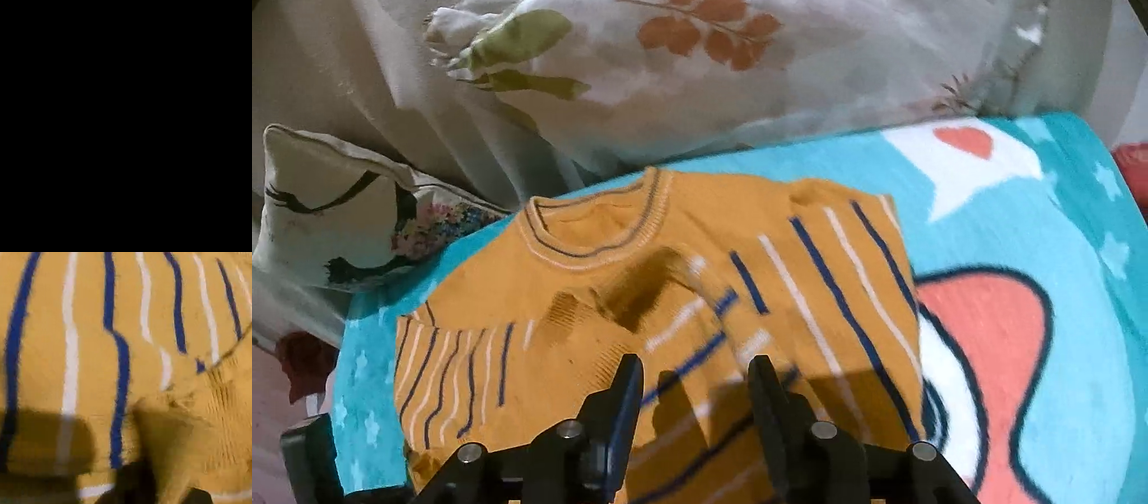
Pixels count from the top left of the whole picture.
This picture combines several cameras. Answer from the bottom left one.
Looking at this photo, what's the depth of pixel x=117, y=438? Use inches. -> 3.9in
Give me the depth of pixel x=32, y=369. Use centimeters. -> 9.0cm
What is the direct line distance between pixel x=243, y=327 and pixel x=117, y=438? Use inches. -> 4.7in
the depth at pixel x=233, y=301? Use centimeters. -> 17.3cm
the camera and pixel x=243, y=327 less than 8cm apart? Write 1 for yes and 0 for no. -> 0
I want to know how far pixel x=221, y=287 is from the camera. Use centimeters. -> 17.3cm
